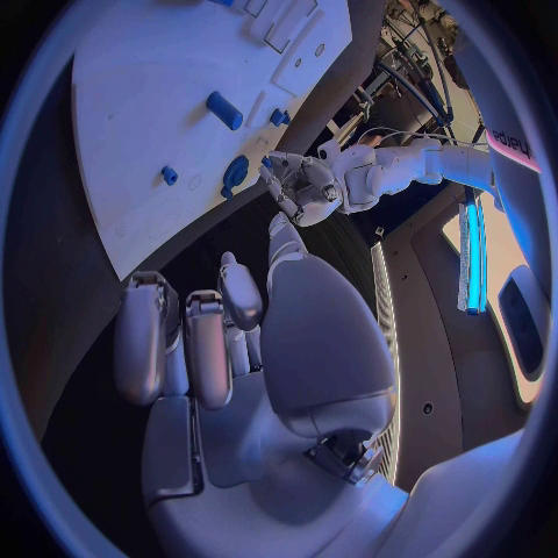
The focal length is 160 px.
The spot at pixel (x=390, y=260) lies at roughly 8.4 feet from the camera.
As far as I can tell, the spot at pixel (x=152, y=266) is 0.8 feet from the camera.
Between the spot at pixel (x=171, y=131) and the spot at pixel (x=200, y=133), the one closer to the camera is the spot at pixel (x=171, y=131).
The actual distance between the spot at pixel (x=171, y=131) and the spot at pixel (x=374, y=228) is close to 12.3 feet.
The spot at pixel (x=374, y=228) has a depth from the camera of 9.7 feet.
Measured from the camera, the closer of the spot at pixel (x=374, y=300) and the spot at pixel (x=381, y=256) is the spot at pixel (x=374, y=300).
